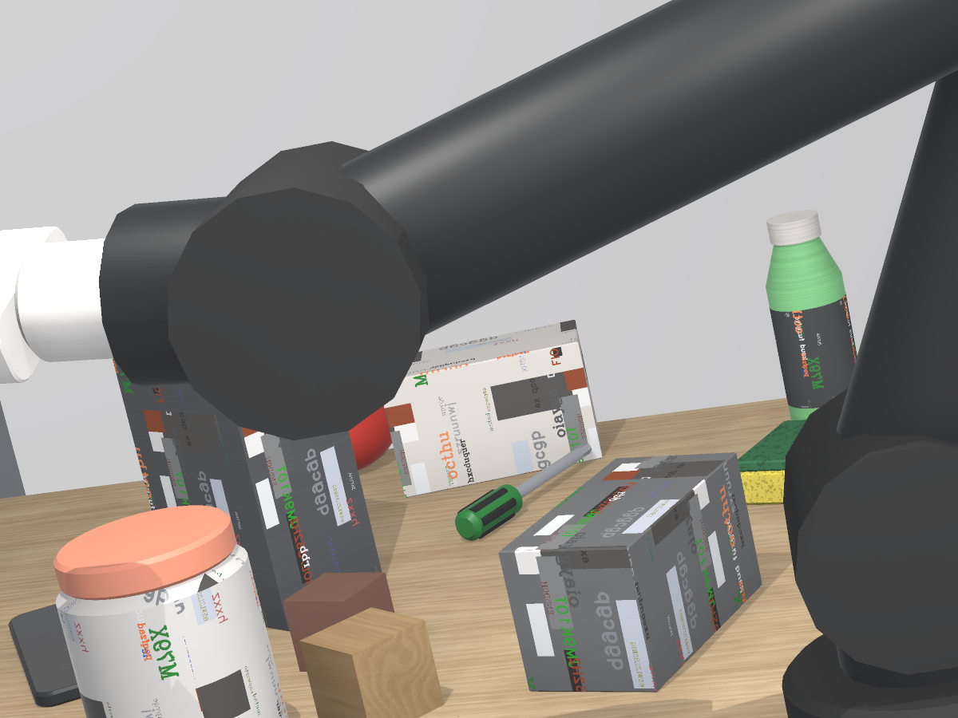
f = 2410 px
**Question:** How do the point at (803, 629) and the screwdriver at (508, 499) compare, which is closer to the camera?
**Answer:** the point at (803, 629)

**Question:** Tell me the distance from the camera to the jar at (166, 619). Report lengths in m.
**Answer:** approx. 1.041 m

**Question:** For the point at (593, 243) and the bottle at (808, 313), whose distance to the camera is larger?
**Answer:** the bottle at (808, 313)

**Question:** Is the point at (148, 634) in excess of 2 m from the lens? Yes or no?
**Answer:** no

